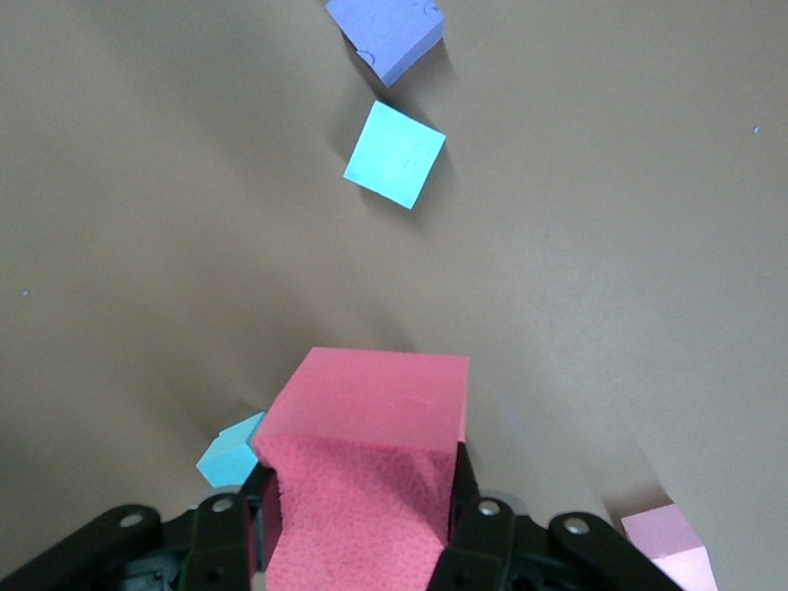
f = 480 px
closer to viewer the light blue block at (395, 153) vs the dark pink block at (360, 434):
the dark pink block
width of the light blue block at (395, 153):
5.7 cm
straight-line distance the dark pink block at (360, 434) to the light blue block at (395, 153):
27.4 cm
